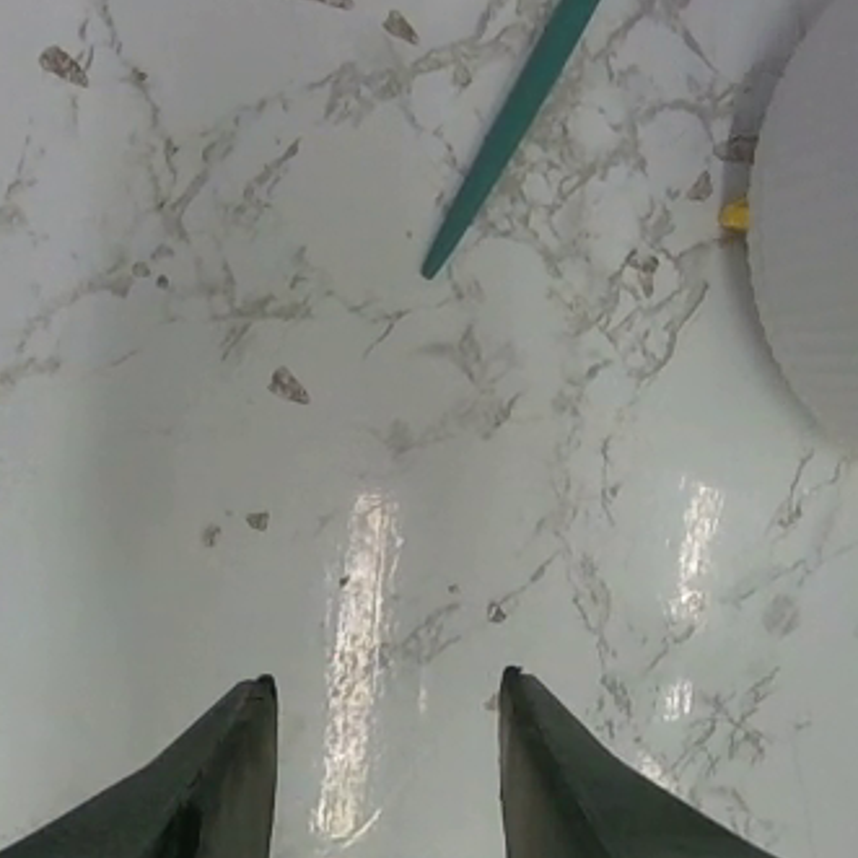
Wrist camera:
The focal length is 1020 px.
the teal spoon at (522, 104) ahead of fingertips along the gripper's axis: 7 in
